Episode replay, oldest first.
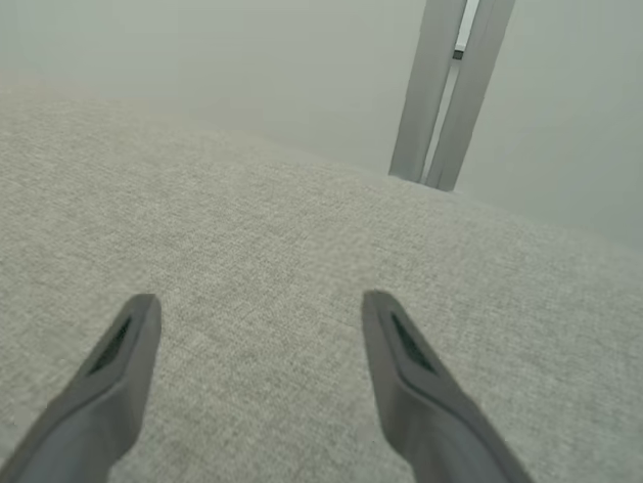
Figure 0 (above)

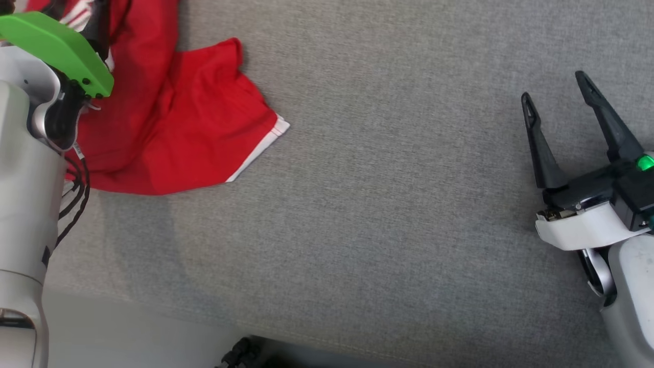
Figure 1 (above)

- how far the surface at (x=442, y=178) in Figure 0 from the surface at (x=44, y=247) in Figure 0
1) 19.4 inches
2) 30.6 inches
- 1
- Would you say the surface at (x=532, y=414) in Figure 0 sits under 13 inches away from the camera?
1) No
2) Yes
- 2
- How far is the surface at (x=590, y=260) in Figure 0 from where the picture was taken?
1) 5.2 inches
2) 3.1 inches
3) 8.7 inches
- 3
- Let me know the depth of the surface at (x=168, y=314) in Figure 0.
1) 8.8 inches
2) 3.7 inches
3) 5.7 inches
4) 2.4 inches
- 3
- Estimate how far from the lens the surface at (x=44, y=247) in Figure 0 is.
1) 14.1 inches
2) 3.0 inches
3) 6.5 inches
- 3
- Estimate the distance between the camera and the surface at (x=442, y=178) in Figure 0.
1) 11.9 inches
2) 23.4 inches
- 2
